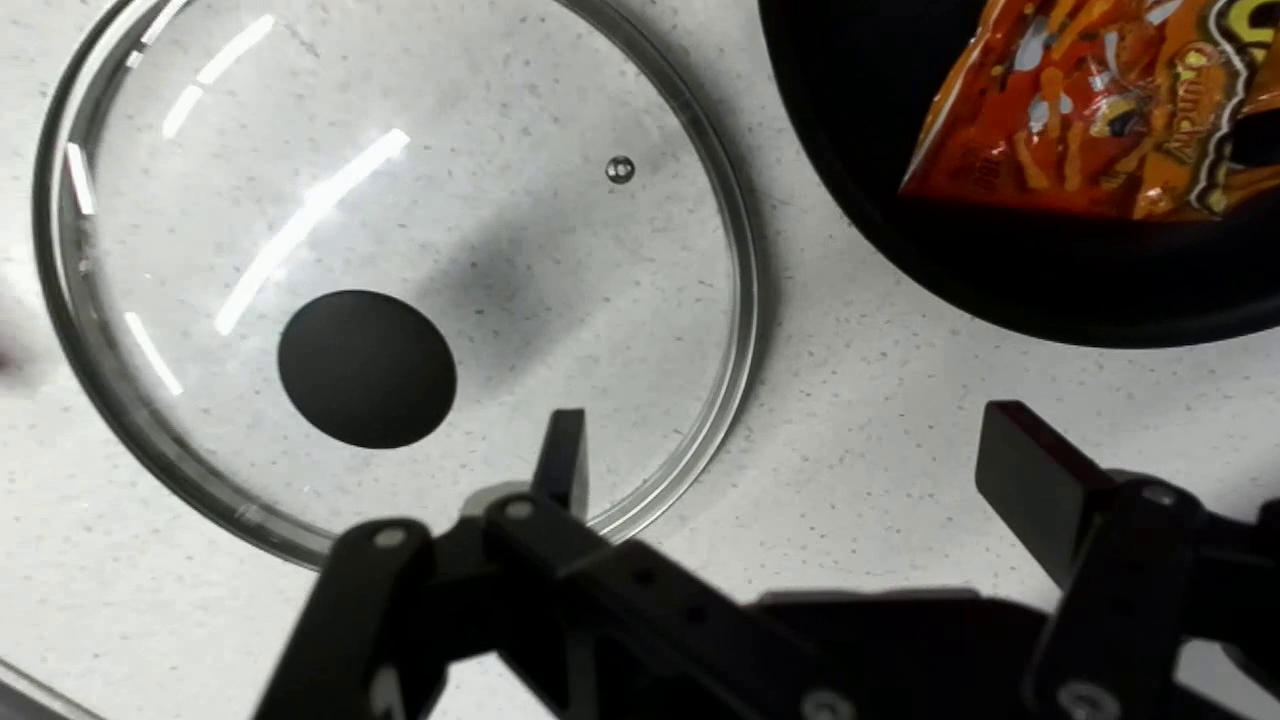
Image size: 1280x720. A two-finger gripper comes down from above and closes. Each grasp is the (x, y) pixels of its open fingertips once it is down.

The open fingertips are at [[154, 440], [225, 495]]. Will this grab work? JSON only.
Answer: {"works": false, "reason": "too_narrow"}

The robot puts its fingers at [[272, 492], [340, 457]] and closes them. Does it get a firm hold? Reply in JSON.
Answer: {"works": false, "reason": "misses"}

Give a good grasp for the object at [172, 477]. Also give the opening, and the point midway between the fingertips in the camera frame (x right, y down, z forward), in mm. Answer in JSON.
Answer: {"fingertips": [[106, 447], [195, 411]], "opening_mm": 47, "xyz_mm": [-216, 34, 318]}

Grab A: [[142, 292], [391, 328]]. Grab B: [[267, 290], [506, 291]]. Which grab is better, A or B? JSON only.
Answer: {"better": "B", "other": "finger_hits_object"}

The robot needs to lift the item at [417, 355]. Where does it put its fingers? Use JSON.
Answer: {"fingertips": [[294, 272], [485, 397]]}

